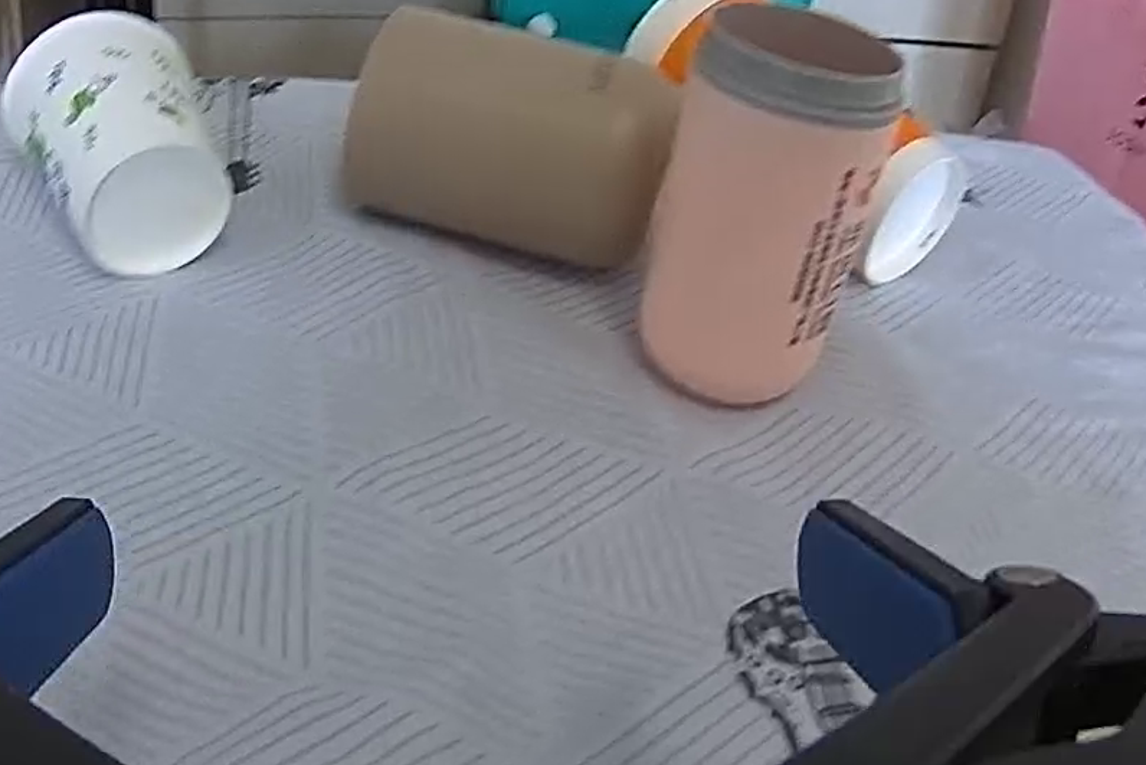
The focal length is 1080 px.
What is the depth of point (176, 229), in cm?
35.8
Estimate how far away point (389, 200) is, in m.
0.384
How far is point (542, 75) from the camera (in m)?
0.361
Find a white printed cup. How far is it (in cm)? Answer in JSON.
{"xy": [123, 146], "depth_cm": 33.6}
